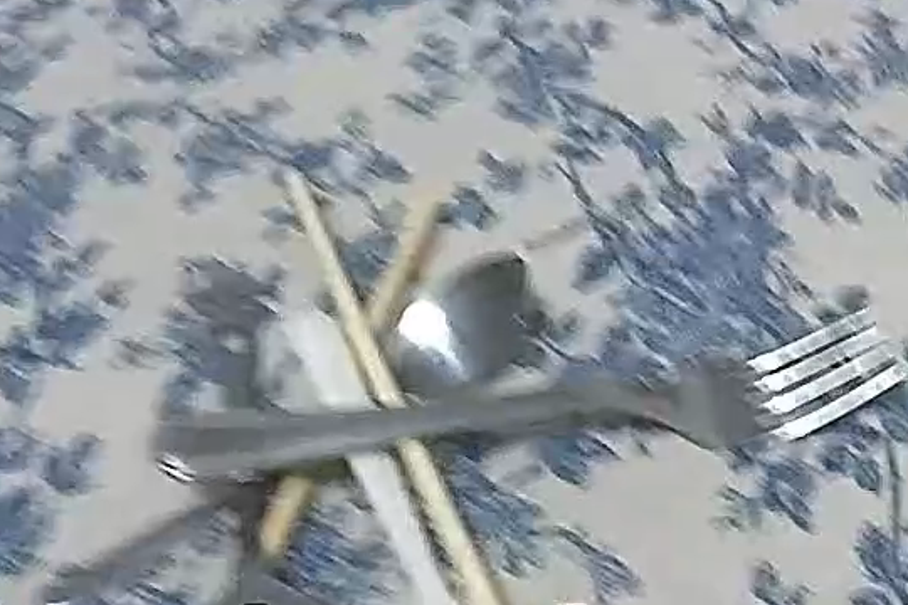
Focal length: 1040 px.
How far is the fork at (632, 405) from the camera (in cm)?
26.3
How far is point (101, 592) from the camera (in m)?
0.237
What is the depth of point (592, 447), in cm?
24.3
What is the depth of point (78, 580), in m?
0.240
